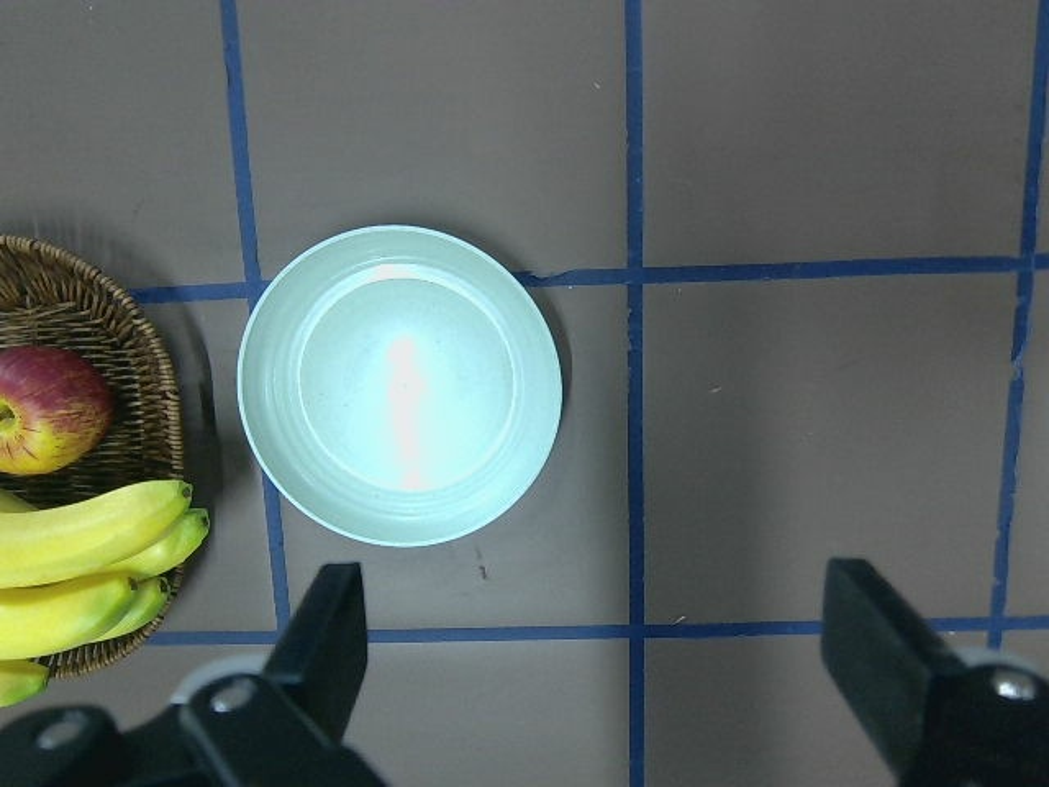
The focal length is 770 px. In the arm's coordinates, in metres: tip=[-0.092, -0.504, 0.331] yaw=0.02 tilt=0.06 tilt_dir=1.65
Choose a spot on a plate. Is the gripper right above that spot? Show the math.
Plate: at (399, 369)
Where the gripper would land: (570, 373)
Offset right in the image ≈ -0.107 m
Offset up in the image ≈ 0.005 m
Image right, in the arm's axes = (cos(yaw), sin(yaw)) = (cos(0.02), sin(0.02)) = (1.000, 0.020)
Image up, in the arm's axes = (-sin(yaw), cos(yaw)) = (-0.020, 1.000)
Move = offset right × image right + offset up × image up = -0.107 × (1.000, 0.020) + 0.005 × (-0.020, 1.000) = (-0.107, 0.003) m
Target = tip + move = (-0.092, -0.504) + (-0.107, 0.003) = (-0.199, -0.501) m
Distance to move = √((-0.107)² + 0.003²) = 0.107 m
Lined up (within 0.02 m)? 0.107 ≥ 0.02, so no
